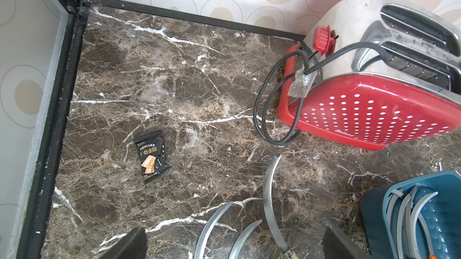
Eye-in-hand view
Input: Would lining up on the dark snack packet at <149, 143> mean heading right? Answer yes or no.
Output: no
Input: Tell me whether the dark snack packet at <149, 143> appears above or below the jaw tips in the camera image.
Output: above
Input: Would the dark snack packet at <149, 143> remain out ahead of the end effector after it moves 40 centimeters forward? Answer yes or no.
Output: no
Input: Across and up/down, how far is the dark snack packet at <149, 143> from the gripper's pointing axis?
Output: 15.4 centimeters left / 6.9 centimeters down
